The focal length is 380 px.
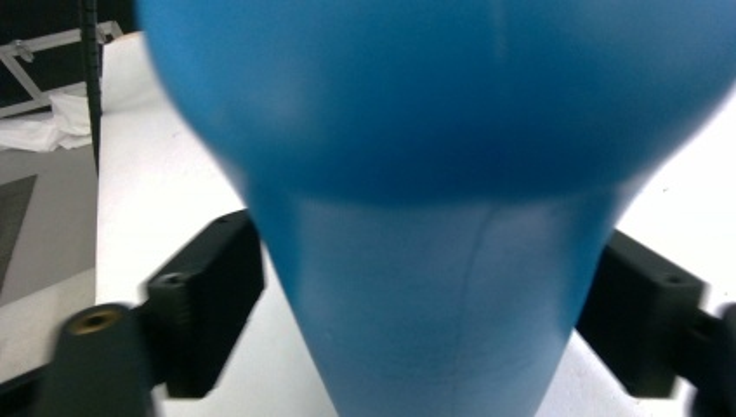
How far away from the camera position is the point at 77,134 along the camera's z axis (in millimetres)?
1451

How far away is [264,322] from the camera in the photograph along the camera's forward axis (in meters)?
0.185

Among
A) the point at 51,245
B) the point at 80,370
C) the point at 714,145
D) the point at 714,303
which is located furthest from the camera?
the point at 51,245

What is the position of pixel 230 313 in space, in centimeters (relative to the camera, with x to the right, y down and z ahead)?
(-2.9, 2.2, 7.9)

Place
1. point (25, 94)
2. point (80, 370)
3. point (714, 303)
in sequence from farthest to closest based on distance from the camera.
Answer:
point (25, 94) > point (714, 303) > point (80, 370)

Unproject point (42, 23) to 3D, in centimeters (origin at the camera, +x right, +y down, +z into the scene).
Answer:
(-117.6, -66.8, 136.0)

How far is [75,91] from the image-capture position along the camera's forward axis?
150.4 cm

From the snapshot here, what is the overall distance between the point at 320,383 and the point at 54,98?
1.816 m

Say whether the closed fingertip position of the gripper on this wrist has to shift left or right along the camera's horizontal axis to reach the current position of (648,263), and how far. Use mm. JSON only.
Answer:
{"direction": "right", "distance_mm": 44}

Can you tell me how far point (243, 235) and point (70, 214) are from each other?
1.467 meters

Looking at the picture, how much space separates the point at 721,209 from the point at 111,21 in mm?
1830

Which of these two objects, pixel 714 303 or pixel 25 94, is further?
pixel 25 94

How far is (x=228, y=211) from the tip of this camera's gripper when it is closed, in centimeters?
16.3

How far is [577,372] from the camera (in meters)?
0.154

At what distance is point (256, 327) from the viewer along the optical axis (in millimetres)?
184

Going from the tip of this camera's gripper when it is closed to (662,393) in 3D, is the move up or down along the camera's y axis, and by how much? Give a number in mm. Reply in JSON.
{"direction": "down", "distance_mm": 27}

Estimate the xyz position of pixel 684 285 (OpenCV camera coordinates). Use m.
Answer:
(0.054, 0.013, 0.064)

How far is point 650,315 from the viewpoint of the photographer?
0.217ft

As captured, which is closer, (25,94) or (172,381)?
(172,381)

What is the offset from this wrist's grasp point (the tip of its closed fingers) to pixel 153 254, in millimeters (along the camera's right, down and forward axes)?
(-136, 21, 111)

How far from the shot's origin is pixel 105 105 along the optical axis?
1.194ft

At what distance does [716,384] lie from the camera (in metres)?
0.059

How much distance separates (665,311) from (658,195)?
191 mm

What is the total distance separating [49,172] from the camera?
4.537 feet

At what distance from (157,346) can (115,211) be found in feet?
0.767

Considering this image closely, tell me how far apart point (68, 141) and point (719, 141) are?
1877 mm

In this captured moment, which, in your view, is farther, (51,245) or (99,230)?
(51,245)
